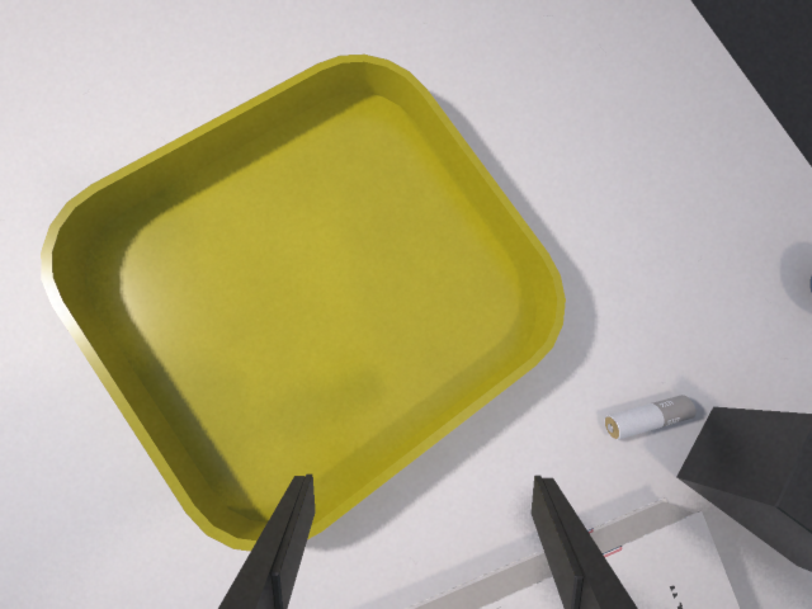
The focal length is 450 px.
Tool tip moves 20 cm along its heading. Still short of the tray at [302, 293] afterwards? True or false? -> False.
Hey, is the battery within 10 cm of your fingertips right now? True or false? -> False.
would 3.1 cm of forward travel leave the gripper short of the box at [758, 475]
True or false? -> True.
